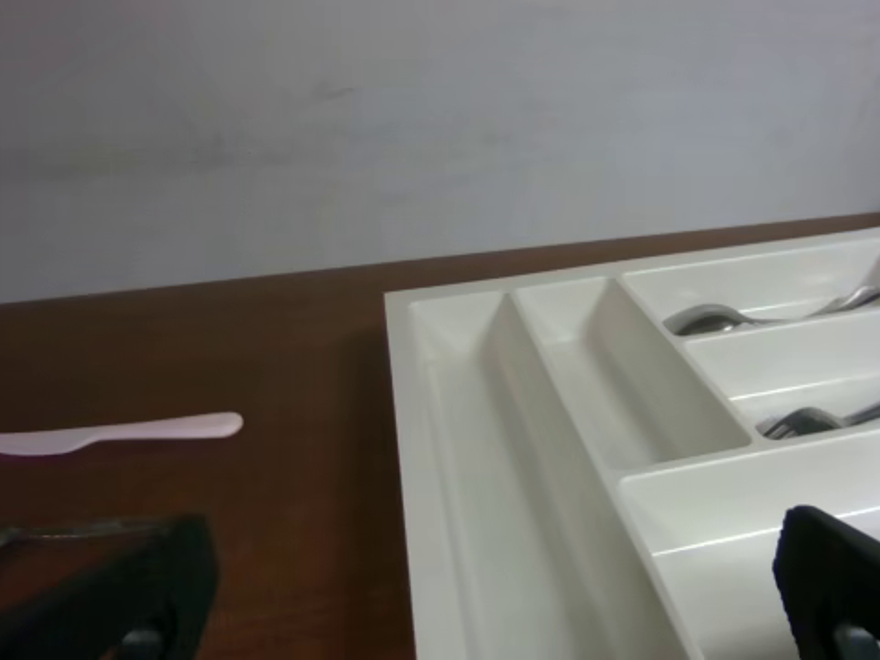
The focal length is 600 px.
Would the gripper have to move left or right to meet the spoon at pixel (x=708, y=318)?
right
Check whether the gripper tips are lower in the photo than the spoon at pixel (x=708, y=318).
yes
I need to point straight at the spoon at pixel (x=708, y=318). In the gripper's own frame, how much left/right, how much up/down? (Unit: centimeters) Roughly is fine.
right: 16 cm, then down: 12 cm
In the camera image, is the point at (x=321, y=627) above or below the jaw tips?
below
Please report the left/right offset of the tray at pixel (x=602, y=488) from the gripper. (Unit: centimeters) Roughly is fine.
right: 5 cm
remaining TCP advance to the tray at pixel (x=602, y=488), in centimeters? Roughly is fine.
14 cm
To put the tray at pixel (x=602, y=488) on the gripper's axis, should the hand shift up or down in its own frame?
down
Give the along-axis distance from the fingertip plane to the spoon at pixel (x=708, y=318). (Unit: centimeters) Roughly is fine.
35 cm
